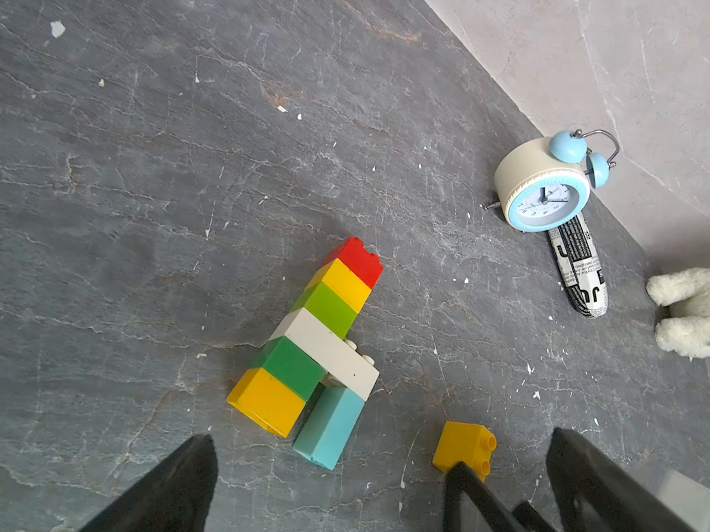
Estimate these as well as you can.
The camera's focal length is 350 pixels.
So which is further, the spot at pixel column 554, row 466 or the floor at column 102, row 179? The floor at column 102, row 179.
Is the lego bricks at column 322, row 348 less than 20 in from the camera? Yes.
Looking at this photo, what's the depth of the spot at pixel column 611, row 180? 532 mm.
